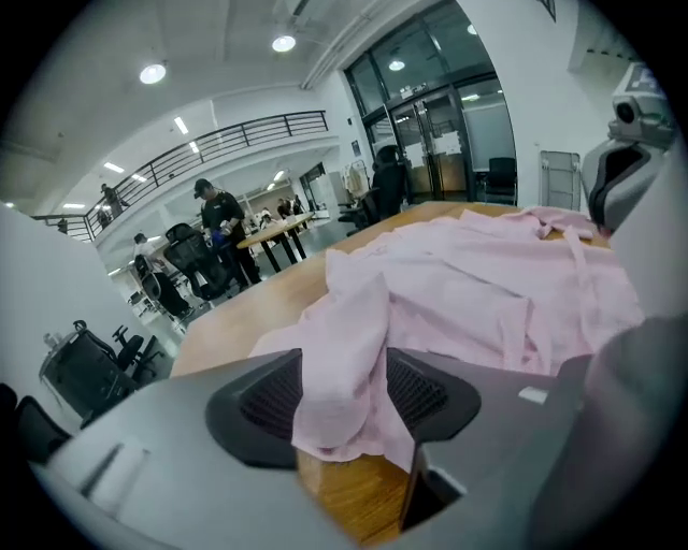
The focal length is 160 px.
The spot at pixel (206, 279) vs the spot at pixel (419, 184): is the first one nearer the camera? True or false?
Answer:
true
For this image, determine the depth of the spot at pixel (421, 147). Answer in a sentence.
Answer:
In camera coordinates, the spot at pixel (421, 147) has a depth of 2.95 m.
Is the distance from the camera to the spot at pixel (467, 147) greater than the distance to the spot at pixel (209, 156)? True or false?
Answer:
false
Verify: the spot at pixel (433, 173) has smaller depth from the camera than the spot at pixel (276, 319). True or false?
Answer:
false
